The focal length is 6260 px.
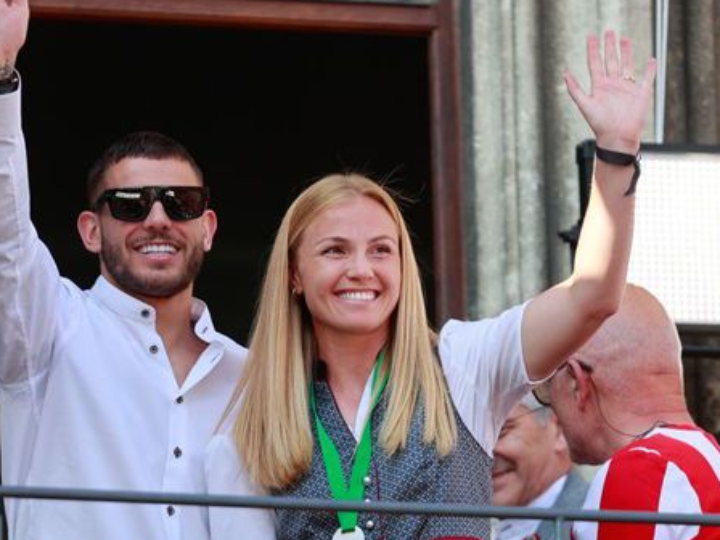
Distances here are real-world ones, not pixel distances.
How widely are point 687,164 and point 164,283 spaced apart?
8.35ft

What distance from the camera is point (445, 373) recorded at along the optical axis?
12539 millimetres

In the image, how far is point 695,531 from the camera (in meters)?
13.0

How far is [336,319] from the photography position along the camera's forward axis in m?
12.6

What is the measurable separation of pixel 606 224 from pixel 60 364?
144 cm

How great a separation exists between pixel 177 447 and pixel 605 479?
889 millimetres

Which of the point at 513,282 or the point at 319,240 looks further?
the point at 513,282

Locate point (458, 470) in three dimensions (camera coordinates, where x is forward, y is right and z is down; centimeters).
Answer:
(1239, 20, 40)

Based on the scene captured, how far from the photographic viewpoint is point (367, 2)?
16.6 m

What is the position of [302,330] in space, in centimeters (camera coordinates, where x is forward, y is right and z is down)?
(1282, -12, 12)

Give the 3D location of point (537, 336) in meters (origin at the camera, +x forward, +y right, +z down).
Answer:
(12.31, 0.35, 0.13)

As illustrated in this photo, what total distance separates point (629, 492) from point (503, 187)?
3.56 m

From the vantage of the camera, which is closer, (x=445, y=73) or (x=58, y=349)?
(x=58, y=349)

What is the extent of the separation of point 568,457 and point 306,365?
3442 millimetres

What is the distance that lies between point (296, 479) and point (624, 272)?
0.77 metres

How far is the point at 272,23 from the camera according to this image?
1647 centimetres

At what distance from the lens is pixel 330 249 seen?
12.7 metres

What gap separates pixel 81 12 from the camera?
16188 millimetres

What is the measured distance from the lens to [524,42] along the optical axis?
16.5 meters

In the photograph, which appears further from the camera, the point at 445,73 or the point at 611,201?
the point at 445,73

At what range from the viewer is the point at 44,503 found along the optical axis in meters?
12.8
